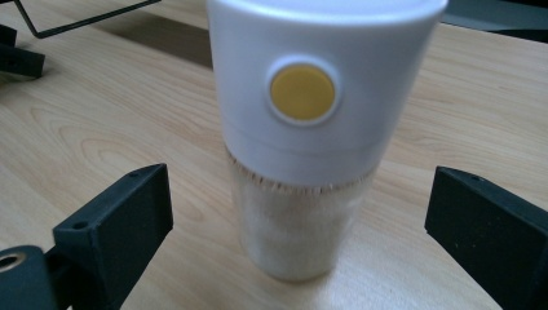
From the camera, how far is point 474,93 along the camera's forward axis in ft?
0.808

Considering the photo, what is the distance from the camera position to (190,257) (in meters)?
0.135

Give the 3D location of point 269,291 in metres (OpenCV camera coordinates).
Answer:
(-0.002, 0.062, 0.126)

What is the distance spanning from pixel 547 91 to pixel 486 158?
5.59 inches

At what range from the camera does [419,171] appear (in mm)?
175

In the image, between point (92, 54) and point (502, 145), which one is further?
point (92, 54)

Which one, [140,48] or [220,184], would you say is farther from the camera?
[140,48]

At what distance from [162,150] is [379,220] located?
0.462 feet

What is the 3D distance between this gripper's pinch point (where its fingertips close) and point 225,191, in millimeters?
66

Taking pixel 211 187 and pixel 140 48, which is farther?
pixel 140 48

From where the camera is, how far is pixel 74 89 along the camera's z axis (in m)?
0.248

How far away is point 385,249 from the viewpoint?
0.136 m

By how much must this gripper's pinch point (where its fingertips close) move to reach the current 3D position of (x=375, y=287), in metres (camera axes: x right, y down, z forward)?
(0.036, 0.052, 0.011)

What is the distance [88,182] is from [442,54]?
351 millimetres

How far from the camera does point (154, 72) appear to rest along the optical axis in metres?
0.261

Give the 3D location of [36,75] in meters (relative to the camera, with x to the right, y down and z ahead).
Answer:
(-0.221, -0.074, 0.260)

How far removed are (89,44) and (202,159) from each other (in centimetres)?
24.0

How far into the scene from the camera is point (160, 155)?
18.4 centimetres

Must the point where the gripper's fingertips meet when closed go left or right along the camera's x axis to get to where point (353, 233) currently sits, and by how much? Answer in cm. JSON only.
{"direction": "right", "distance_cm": 3.2}

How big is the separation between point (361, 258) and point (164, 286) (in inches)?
3.57

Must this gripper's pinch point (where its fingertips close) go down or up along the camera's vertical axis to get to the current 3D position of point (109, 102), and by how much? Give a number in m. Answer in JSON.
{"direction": "up", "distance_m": 0.050}

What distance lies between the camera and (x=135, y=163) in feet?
0.590

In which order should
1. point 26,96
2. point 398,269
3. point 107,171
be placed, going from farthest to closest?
point 26,96 → point 107,171 → point 398,269

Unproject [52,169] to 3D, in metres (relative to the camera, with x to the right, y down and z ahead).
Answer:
(-0.145, 0.010, 0.182)

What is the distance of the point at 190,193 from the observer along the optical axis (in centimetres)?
16.2

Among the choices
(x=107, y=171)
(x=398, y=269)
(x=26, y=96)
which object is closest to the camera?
(x=398, y=269)

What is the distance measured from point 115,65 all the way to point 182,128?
0.448 feet
